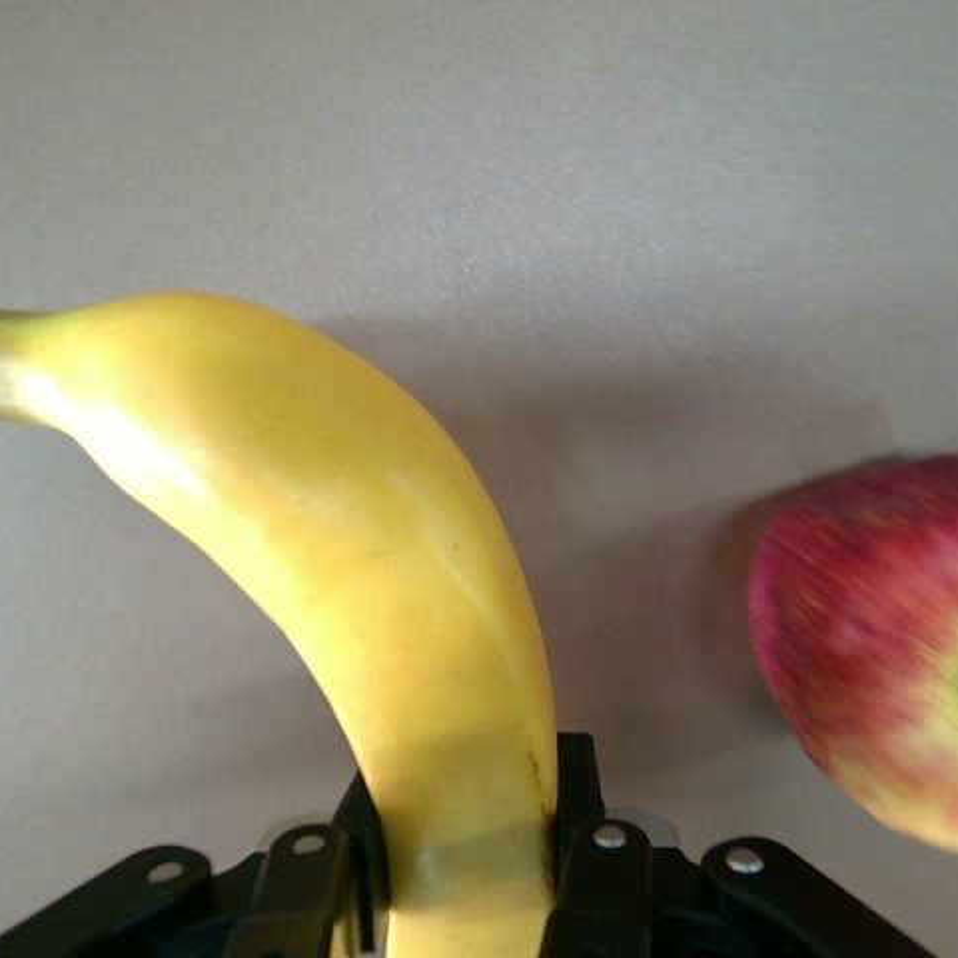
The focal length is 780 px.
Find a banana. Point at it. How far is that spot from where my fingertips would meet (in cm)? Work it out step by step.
Where the fingertips would meet: at (482, 780), depth ≈ 16.4 cm
Banana: at (256, 434), depth ≈ 10.2 cm
Forward = object depth - fingertip depth = 10.2 - 16.4 = -6.2 cm
Right of the fingertips ≈ -2.6 cm
Down from the fingertips ≈ -6.9 cm
Distance = sqrt(forward^2 + right^2 + down^2) = sqrt((-6.2)^2 + (-2.6)^2 + (-6.9)^2) = 9.6 cm
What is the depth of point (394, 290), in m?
0.174
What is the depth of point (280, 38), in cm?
16.4
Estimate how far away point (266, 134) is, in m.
0.168
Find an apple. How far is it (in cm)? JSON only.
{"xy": [957, 617], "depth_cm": 12.5}
